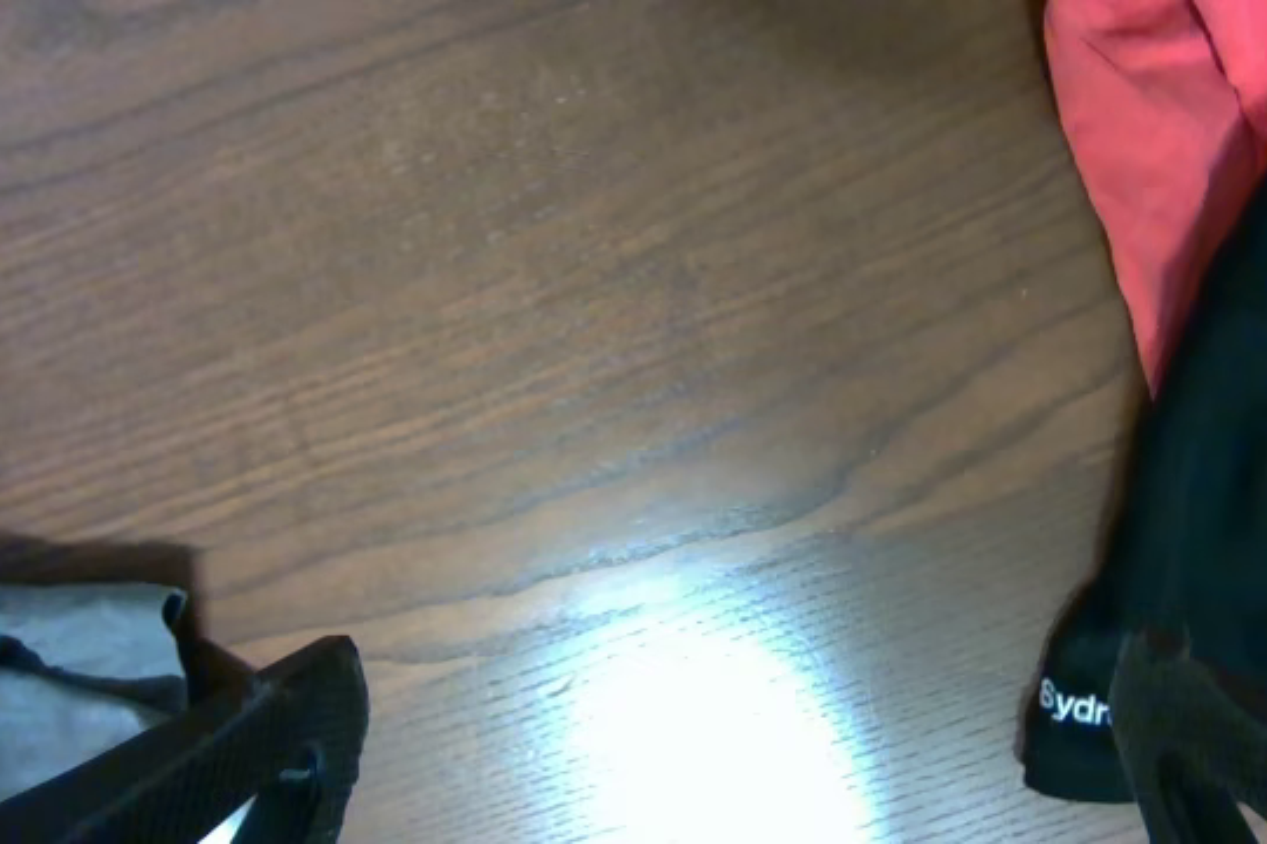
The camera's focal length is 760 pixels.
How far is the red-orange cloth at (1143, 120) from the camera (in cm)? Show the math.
Actual span ≈ 7.1 cm
Edges: (1049, 65), (1251, 185)
Apparent span = √((1251 - 1049)² + (185 - 65)²) = 235 px
Distance from the camera = focal length × actual span / apparent span = 760 × 7.1 / 235 = 23.0 cm
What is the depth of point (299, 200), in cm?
24.6
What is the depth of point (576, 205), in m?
0.243
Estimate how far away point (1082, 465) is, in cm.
25.0
